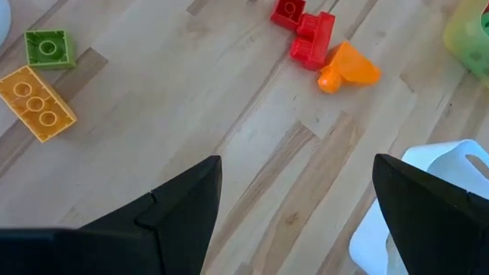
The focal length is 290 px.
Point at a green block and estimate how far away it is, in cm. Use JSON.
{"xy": [48, 47], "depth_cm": 26.9}
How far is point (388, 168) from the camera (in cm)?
9.4
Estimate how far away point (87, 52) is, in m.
0.29
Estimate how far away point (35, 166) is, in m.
0.27
